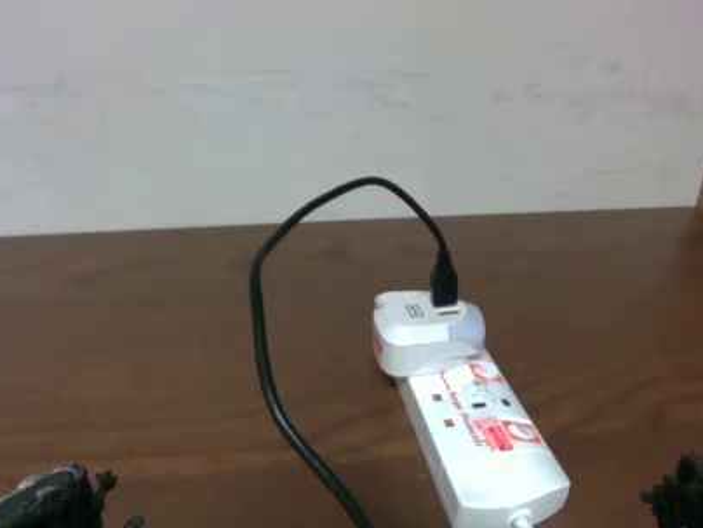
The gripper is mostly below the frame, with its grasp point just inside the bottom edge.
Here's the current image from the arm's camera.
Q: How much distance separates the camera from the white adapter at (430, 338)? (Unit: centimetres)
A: 34.8
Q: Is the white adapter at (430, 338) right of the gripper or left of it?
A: right
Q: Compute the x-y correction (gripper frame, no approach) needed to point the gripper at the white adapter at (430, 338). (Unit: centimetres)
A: 3.6 right, 8.9 down
